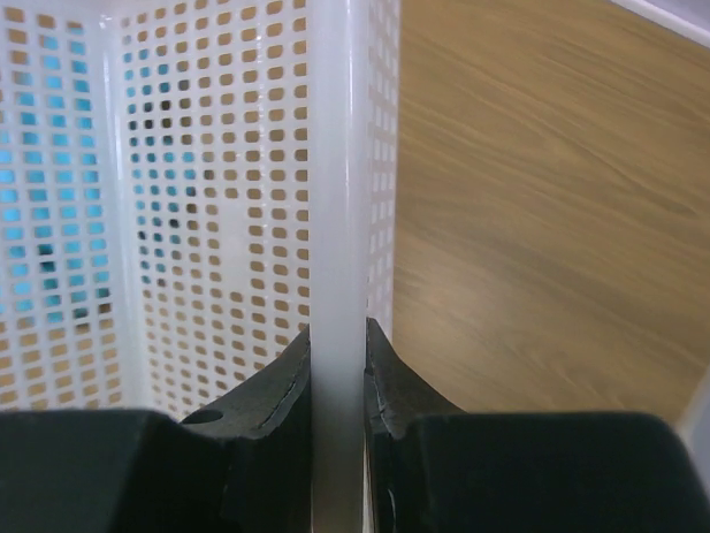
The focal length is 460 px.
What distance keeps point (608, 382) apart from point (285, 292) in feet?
0.97

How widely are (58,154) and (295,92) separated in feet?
0.46

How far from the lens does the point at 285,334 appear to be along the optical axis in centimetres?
23.1

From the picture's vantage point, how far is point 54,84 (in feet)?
0.79

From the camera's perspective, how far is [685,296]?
1.222 feet

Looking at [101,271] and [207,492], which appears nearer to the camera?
[207,492]

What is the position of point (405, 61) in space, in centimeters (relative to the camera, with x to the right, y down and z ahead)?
(4.5, -18.0, 40.0)

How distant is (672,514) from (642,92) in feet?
1.48

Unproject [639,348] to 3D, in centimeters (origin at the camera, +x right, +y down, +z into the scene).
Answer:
(23.7, 6.8, 37.3)

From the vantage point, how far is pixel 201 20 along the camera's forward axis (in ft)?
0.74

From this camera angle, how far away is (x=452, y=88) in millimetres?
395

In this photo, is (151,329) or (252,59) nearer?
(252,59)

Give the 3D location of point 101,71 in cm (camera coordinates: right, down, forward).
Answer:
(-14.0, -10.7, 25.0)

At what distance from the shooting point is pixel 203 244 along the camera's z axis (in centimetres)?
24.7

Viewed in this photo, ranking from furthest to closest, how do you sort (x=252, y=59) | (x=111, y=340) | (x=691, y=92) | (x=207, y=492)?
(x=691, y=92), (x=111, y=340), (x=252, y=59), (x=207, y=492)

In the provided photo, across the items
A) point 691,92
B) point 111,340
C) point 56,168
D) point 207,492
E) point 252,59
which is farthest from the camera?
point 691,92

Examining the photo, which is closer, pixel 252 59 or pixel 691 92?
pixel 252 59

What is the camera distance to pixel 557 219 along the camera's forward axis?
1.258 ft

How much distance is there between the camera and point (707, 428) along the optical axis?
36.3 centimetres

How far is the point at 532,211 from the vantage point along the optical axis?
38.5 centimetres

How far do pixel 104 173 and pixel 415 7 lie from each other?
0.30m

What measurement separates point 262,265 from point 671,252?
34.2cm

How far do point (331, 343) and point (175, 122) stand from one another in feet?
0.61
